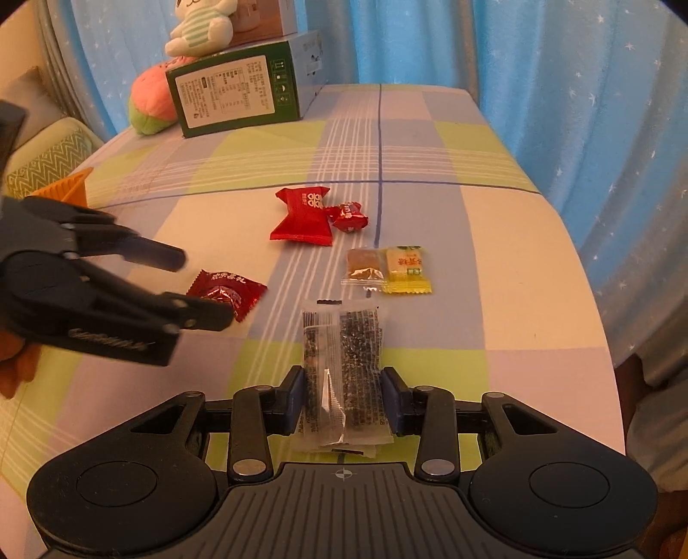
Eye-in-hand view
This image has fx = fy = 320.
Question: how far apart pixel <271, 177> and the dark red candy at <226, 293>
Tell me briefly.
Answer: About 16.4 cm, straight-line.

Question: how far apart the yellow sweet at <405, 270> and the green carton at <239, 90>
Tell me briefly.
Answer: About 37.7 cm, straight-line.

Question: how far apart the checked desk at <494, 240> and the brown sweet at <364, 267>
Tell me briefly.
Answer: About 11.0 cm, straight-line.

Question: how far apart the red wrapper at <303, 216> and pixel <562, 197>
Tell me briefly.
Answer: About 66.9 cm, straight-line.

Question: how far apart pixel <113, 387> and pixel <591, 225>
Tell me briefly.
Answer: About 98.8 cm, straight-line.

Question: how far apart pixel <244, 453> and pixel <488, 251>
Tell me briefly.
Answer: About 22.2 cm, straight-line.

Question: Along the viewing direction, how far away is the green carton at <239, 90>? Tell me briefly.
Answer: 37.5 cm, roughly.

